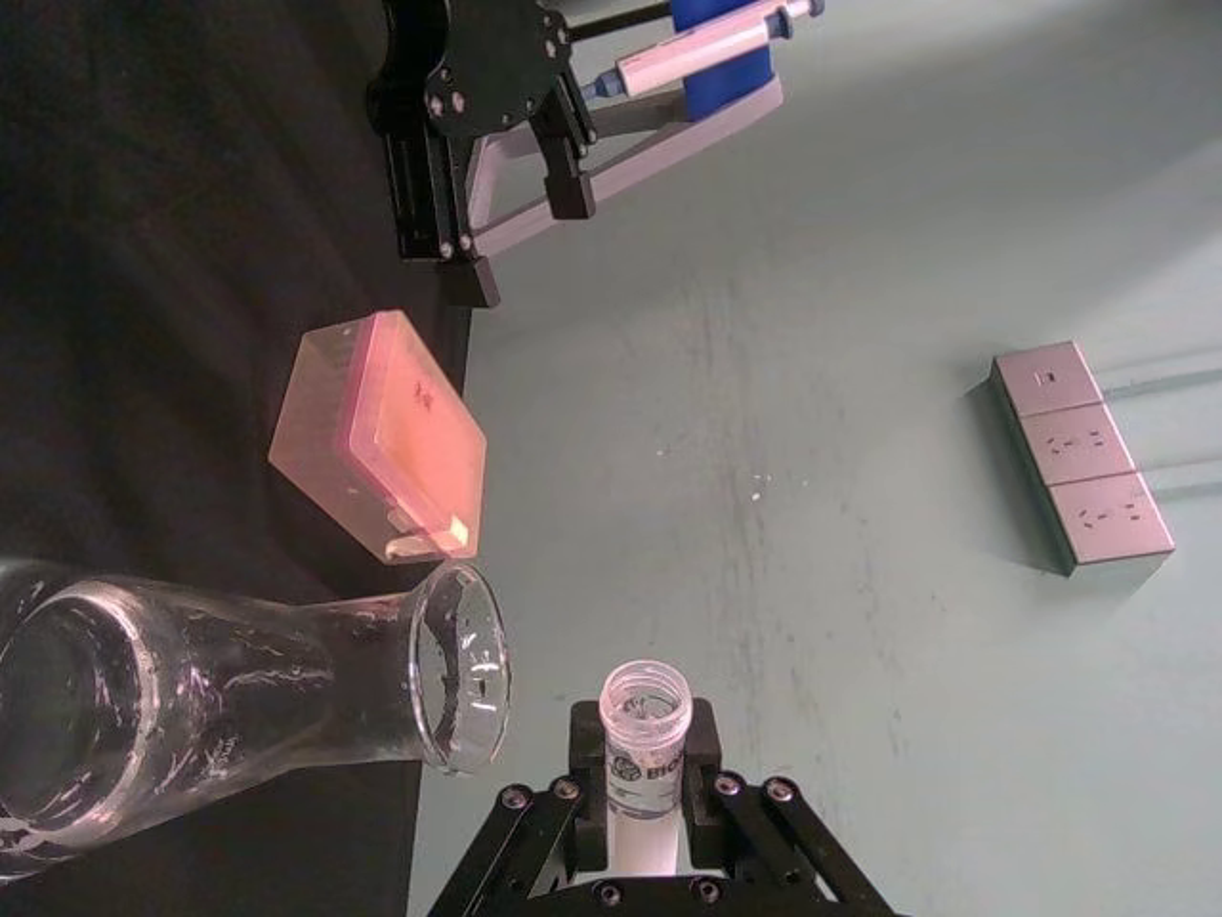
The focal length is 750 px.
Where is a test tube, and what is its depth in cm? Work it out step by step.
Position in the image: (646, 696)
Opposite edges: (606, 767), (680, 767)
Span in the image = 680 - 606 = 74 px
Real span ~ 1.5 cm
Depth = focal length * real span / span in the image = 750 * 1.5 / 74 = 15.2 cm
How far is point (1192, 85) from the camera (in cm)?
98.7
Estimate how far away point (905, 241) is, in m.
0.97
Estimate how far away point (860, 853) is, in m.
0.65
